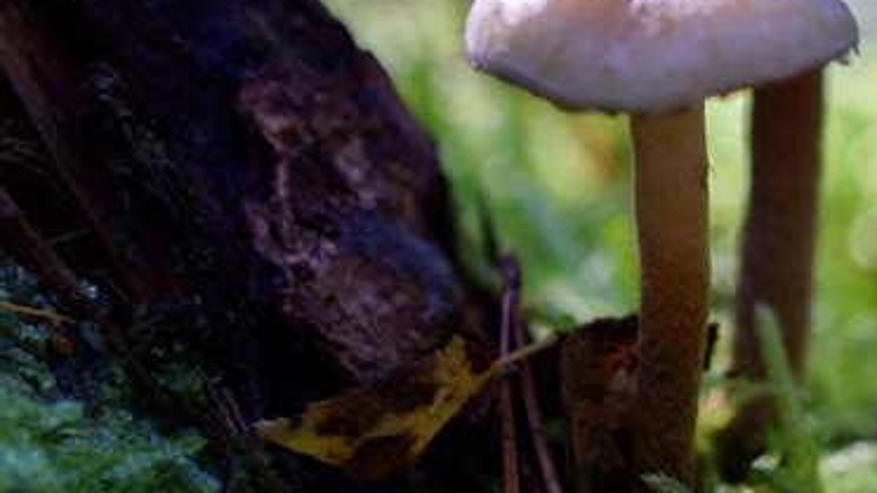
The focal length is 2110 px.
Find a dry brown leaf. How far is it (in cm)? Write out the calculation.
Location: (390, 413)
Endpoints: (293, 451), (548, 345)
Size in pixels = √((548 - 293)² + (451 - 345)²) = 276 px
Actual size ≈ 2.2 cm
Depth = focal length × actual size / size in pixels = 2110 × 2.2 / 276 = 16.8 cm
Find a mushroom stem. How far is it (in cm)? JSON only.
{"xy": [781, 166], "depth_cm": 20.4}
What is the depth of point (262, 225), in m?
0.178
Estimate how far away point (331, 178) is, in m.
0.186
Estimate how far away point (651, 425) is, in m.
0.179
